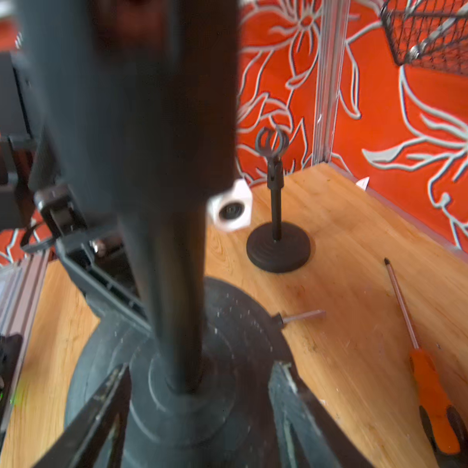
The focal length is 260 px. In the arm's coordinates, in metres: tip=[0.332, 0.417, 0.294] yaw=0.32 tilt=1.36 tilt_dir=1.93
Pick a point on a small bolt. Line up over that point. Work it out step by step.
Small bolt: pixel (302, 316)
Where the gripper would land: (215, 410)
Gap right in the image ~ 0.102 m
Gap up in the image ~ 0.186 m
Image right, in the arm's axes = (cos(yaw), sin(yaw)) = (cos(0.32), sin(0.32)) = (0.949, 0.315)
Image up, in the arm's axes = (-sin(yaw), cos(yaw)) = (-0.315, 0.949)
Move = gap right * image right + gap up * image up = 0.102 * (0.949, 0.315) + 0.186 * (-0.315, 0.949) = (0.038, 0.209) m
Goal = tip + move = (0.332, 0.417) + (0.038, 0.209) = (0.370, 0.626) m
Distance to move = sqrt(0.038**2 + 0.209**2) = 0.212 m
Lined up already (within 0.02 m)? 0.212 >= 0.02, so no
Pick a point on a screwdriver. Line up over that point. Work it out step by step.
Screwdriver: pixel (428, 385)
Where the gripper would land: (215, 410)
Gap right in the image ~ 0.205 m
Gap up in the image ~ 0.083 m
Image right, in the arm's axes = (cos(yaw), sin(yaw)) = (cos(0.32), sin(0.32)) = (0.949, 0.315)
Image up, in the arm's axes = (-sin(yaw), cos(yaw)) = (-0.315, 0.949)
Move = gap right * image right + gap up * image up = 0.205 * (0.949, 0.315) + 0.083 * (-0.315, 0.949) = (0.168, 0.143) m
Goal = tip + move = (0.332, 0.417) + (0.168, 0.143) = (0.500, 0.560) m
Distance to move = sqrt(0.168**2 + 0.143**2) = 0.221 m
Lined up already (within 0.02 m)? 0.221 >= 0.02, so no
